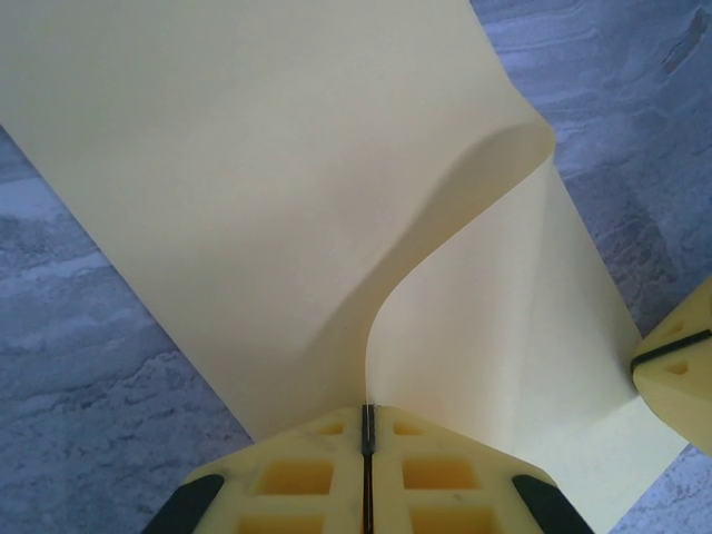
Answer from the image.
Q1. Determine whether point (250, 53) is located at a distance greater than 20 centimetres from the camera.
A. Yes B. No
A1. B

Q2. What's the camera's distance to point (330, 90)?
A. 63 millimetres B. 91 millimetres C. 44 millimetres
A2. B

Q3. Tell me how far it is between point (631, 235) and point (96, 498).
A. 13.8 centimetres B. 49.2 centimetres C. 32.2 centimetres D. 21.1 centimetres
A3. A

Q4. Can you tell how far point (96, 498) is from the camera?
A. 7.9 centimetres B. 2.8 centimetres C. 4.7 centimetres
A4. A

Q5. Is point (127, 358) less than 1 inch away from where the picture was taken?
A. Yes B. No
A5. B

